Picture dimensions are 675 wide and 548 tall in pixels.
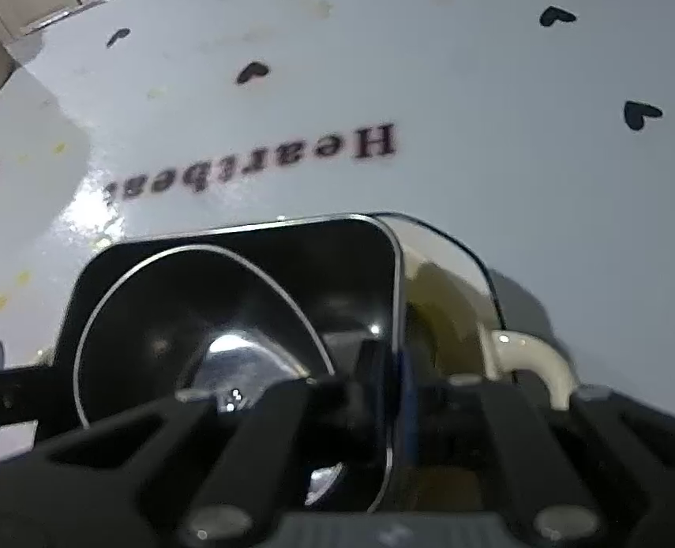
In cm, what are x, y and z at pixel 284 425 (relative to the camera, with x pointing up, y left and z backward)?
(-2.2, 0.8, -8.5)

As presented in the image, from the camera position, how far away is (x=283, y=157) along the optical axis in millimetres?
377

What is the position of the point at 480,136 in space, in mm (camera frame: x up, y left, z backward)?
(83, -85, -338)

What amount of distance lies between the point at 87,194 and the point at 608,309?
37.2 cm

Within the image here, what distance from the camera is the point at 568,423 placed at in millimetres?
84

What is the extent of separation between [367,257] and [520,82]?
224 mm

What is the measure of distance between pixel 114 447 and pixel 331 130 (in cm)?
32.2

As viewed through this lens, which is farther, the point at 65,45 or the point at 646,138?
the point at 65,45

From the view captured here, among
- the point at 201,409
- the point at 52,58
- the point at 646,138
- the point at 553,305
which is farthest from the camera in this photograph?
the point at 52,58

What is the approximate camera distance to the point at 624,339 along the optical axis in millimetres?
247

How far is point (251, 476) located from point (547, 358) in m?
0.127

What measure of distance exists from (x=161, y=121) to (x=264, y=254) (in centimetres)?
28.8

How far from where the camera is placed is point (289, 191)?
0.358m

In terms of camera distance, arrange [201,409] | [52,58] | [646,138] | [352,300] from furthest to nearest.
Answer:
[52,58] → [646,138] → [352,300] → [201,409]

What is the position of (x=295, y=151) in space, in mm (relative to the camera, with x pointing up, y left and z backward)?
(80, 28, -377)

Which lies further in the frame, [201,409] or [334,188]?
[334,188]

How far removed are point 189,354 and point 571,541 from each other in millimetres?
185

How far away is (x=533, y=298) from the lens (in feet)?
0.897

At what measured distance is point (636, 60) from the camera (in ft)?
1.096

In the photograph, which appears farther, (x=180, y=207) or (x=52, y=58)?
(x=52, y=58)

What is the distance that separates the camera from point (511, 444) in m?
0.075

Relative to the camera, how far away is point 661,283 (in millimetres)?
254

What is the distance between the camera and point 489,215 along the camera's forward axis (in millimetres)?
307
